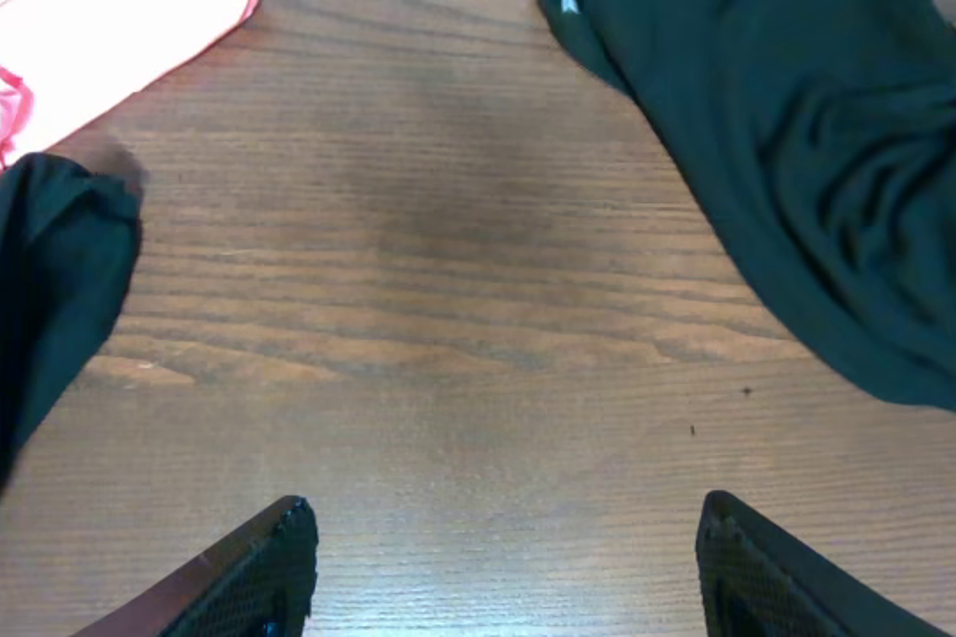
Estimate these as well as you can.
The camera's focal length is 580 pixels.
Sideways adjustment for the pink garment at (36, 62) in cm? 25 centimeters left
Robot self-check: advance 10 centimeters in gripper direction; still short of the pink garment? Yes
how far ahead along the gripper direction is the dark cloth at (32, 248)
Report lengths in cm. 17 centimeters
How far should you strafe to line up with the dark cloth at (32, 248) in cm? 20 centimeters left
In the image, to point at the pink garment, up or down for the end effector? Up
